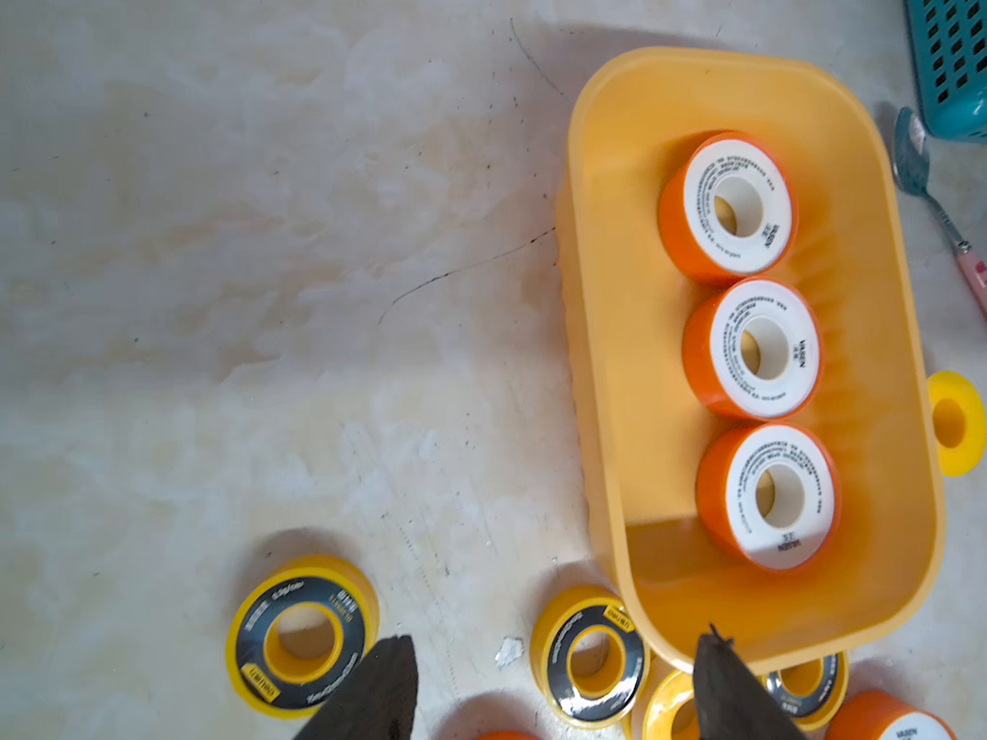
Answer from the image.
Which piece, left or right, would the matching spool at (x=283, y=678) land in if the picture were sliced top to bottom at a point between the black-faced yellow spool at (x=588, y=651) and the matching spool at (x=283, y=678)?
left

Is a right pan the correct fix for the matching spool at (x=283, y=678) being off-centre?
no

